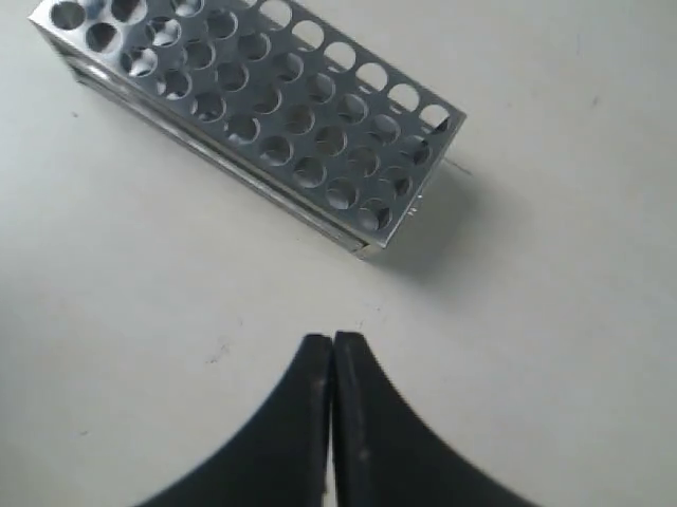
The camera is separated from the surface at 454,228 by 43.8 centimeters.
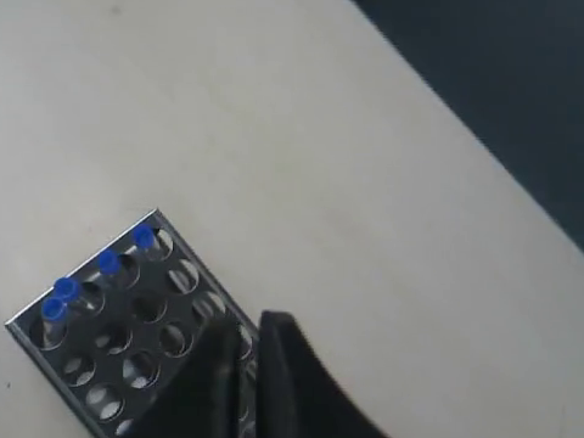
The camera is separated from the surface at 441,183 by 55.4 centimeters.
